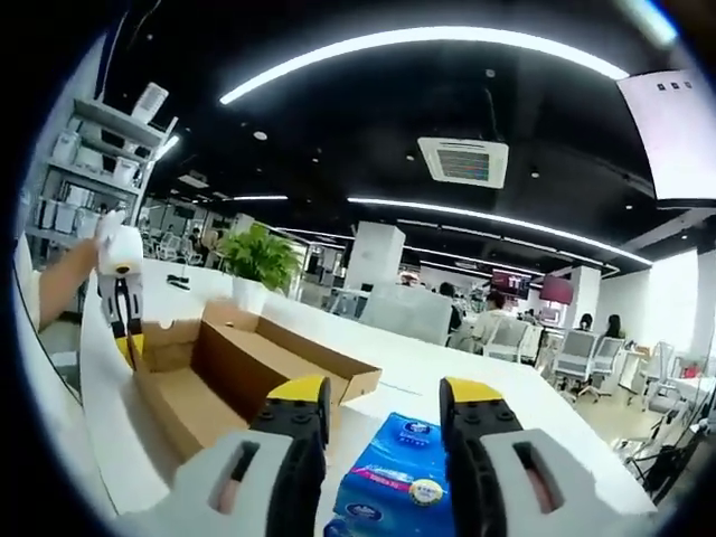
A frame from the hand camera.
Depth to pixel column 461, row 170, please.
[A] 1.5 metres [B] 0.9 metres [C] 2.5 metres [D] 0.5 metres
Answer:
C
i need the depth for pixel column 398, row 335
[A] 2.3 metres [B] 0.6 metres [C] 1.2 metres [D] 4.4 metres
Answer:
C
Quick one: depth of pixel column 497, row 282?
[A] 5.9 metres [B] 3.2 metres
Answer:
B
